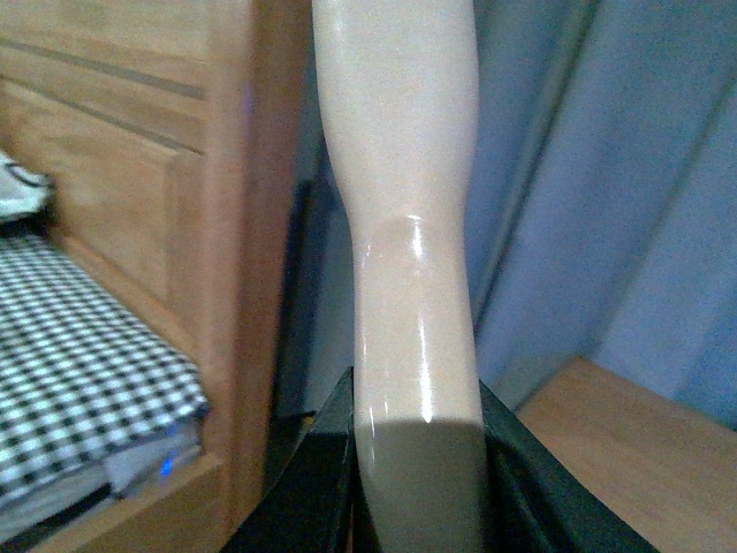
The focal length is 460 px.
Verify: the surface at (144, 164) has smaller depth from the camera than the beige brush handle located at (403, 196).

No

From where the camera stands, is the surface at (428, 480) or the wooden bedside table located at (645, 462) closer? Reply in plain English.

The nearer to the camera, of the surface at (428, 480) and the wooden bedside table located at (645, 462), is the surface at (428, 480).

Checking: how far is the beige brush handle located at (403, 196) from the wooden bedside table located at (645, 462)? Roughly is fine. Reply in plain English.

A straight line from the beige brush handle located at (403, 196) to the wooden bedside table located at (645, 462) would be 59 centimeters long.

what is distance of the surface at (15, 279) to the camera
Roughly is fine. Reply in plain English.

In camera coordinates, the surface at (15, 279) has a depth of 62 centimeters.

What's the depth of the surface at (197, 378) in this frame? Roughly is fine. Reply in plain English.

The distance from the camera to the surface at (197, 378) is 50 centimeters.

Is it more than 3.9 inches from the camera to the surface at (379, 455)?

No

